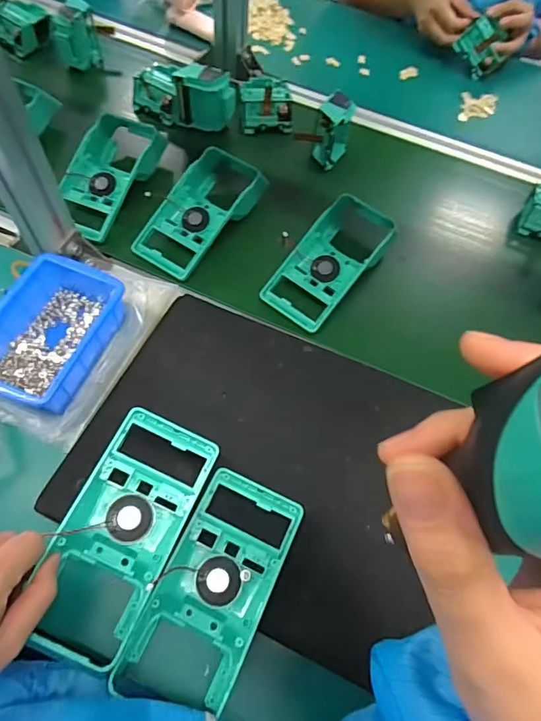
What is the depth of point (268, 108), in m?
0.645
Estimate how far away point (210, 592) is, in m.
0.330
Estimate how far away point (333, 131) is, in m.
0.606
